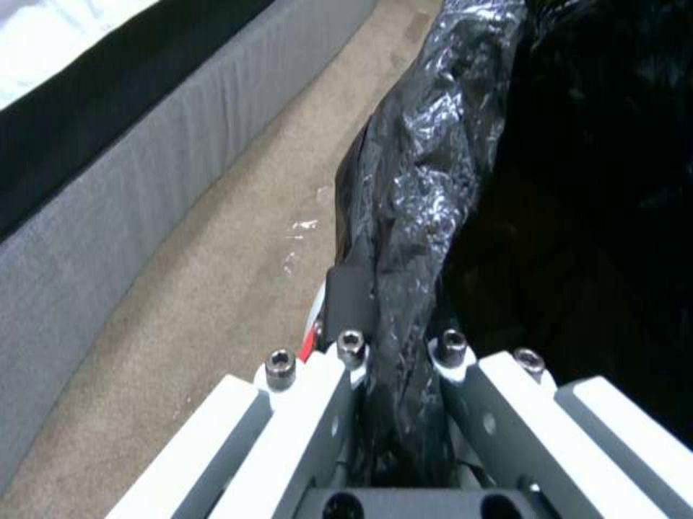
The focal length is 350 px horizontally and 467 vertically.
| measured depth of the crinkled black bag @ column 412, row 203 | 10.8 centimeters |
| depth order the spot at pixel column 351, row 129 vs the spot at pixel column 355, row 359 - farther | The spot at pixel column 351, row 129 |
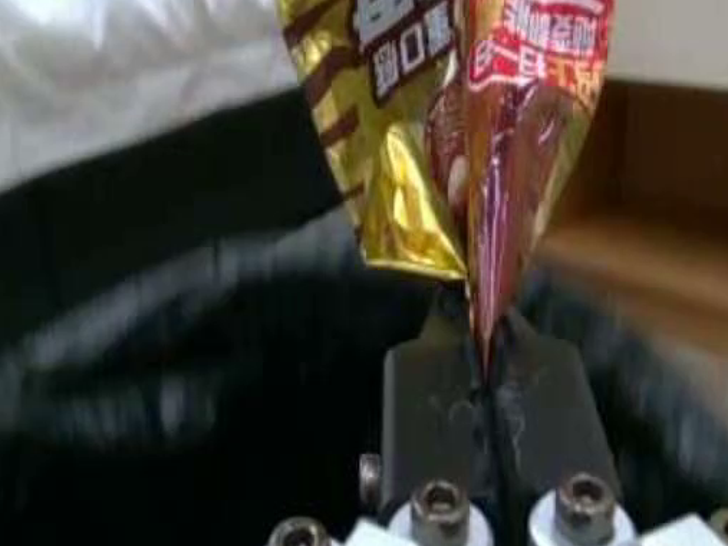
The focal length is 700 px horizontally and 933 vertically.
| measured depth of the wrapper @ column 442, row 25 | 13.1 centimeters |
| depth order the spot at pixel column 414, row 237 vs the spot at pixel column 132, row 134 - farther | The spot at pixel column 132, row 134 |
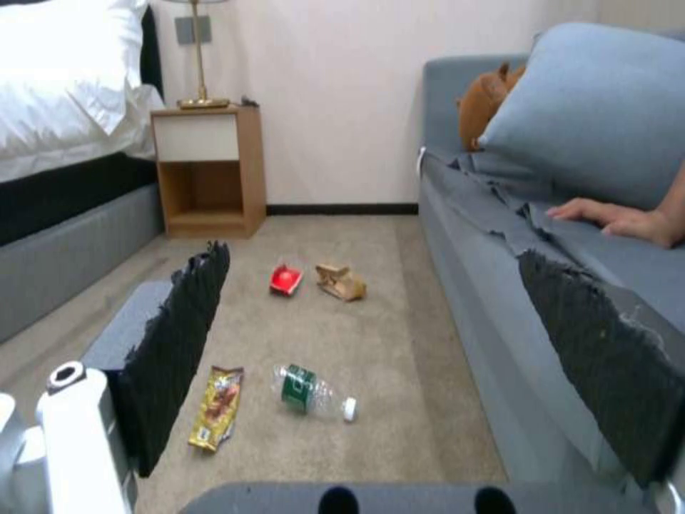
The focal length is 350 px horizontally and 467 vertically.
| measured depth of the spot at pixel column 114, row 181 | 138.9 centimeters |
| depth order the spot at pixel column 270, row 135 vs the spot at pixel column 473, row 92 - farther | The spot at pixel column 270, row 135 |
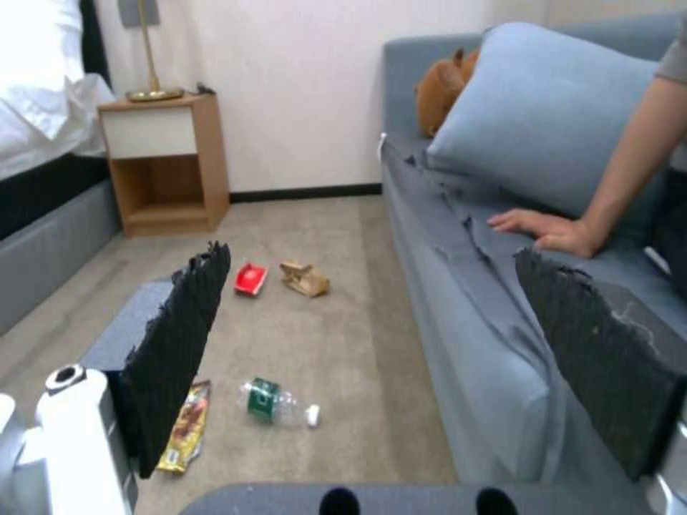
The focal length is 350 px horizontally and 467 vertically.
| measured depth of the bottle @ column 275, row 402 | 73.1 centimeters |
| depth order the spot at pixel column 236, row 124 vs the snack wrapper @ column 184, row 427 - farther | The spot at pixel column 236, row 124 |
